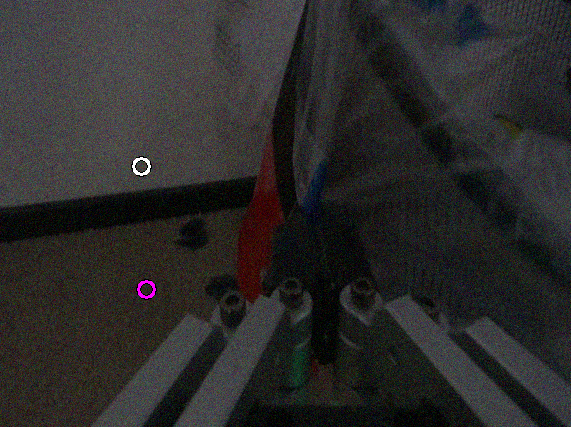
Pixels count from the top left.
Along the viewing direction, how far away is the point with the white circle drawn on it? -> It's 17.8 inches away.
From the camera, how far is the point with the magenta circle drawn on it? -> It's about 17.4 inches away.
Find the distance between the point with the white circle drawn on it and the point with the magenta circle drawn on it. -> Approximately 5.7 inches.
